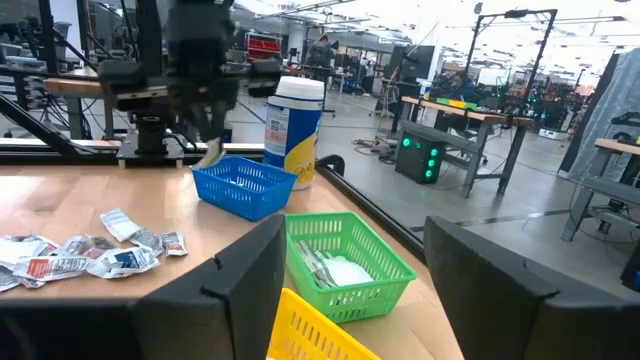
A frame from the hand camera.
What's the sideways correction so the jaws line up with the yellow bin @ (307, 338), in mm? left: 22
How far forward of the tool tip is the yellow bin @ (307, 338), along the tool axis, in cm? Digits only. 10.9
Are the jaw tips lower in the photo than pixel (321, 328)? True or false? false
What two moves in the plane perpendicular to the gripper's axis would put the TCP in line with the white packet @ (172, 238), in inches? left: 8.5, down: 6.9
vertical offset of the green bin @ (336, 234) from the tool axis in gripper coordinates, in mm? down: 174
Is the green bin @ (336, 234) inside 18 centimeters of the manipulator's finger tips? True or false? false
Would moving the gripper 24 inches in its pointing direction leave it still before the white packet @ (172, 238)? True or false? false
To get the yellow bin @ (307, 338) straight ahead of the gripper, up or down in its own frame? down
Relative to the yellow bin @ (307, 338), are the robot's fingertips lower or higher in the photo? higher
